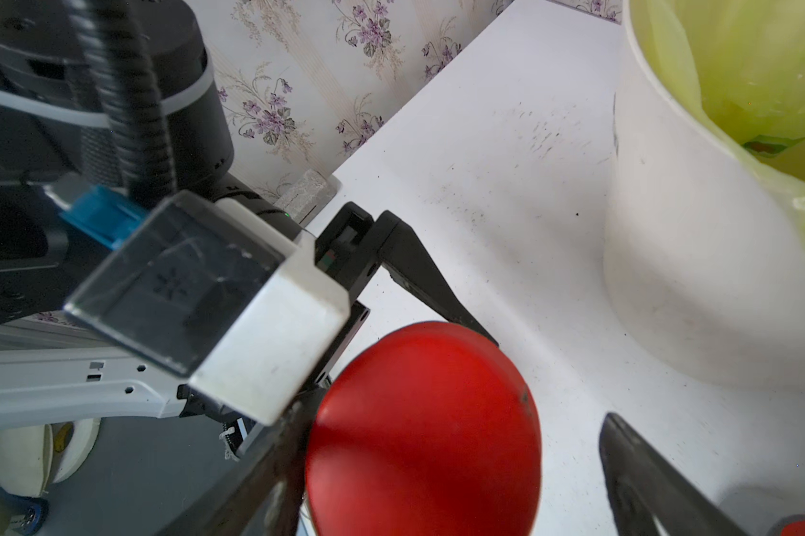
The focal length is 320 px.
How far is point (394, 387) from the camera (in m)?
0.089
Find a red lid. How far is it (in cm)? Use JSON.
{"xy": [423, 447], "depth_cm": 8.6}
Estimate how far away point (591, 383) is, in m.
0.353
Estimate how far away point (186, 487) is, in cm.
44.2
